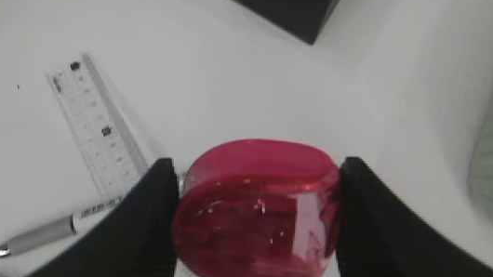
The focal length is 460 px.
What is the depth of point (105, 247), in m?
0.08
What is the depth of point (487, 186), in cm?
25.1
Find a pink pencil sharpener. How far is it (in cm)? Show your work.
Pixel: (259, 215)
Edges: (179, 203), (337, 229)
Size in the image = √((337 − 179)² + (229 − 203)²) = 160 px
True size ≈ 3.6 cm
Depth = focal length × true size ÷ size in the image = 460 × 3.6 ÷ 160 = 10.3 cm
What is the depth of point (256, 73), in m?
0.30
